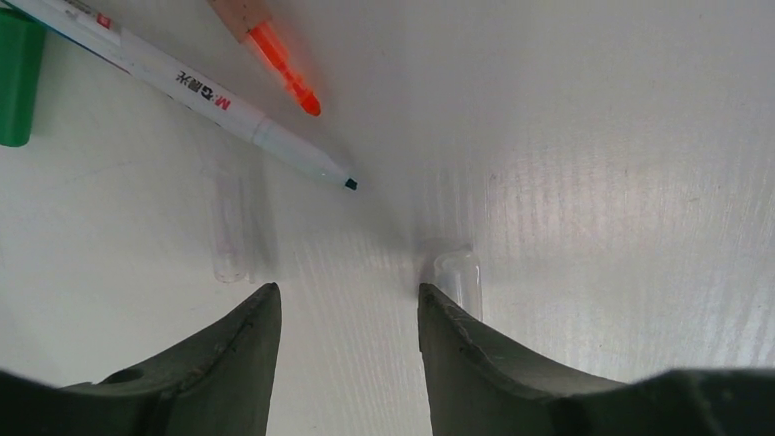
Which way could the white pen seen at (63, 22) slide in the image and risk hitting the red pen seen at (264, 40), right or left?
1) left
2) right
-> 2
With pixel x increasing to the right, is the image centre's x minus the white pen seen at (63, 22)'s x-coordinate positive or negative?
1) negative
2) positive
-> 2
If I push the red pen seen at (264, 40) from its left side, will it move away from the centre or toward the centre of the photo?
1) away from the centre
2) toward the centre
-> 2
